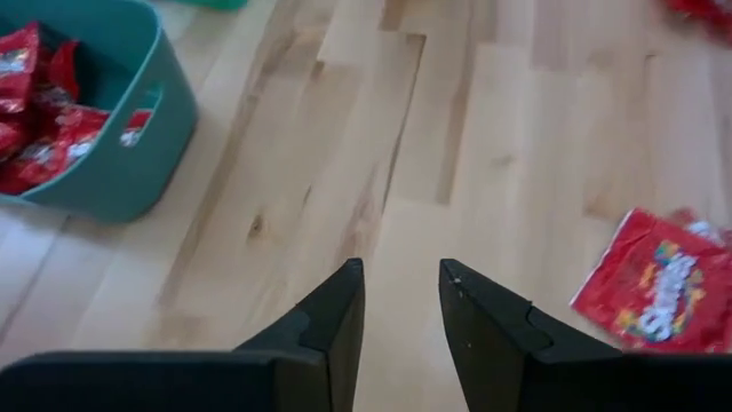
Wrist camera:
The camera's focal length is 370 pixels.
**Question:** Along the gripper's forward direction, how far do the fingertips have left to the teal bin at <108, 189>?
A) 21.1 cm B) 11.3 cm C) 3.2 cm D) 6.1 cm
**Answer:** B

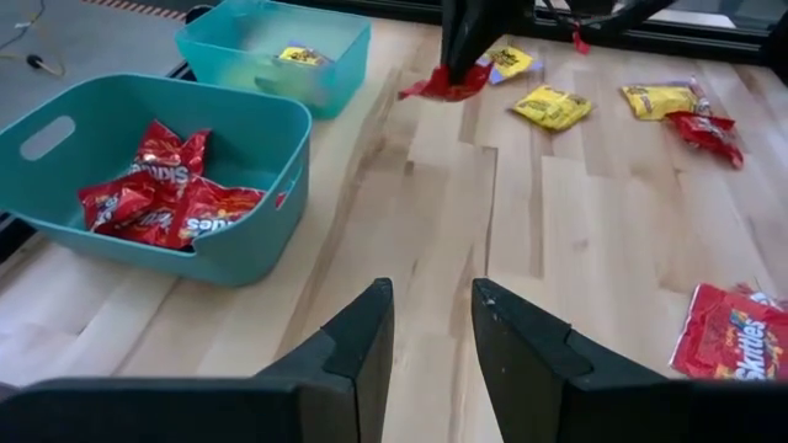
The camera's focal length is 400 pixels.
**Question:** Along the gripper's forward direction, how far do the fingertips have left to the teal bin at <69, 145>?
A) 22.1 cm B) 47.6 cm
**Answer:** A

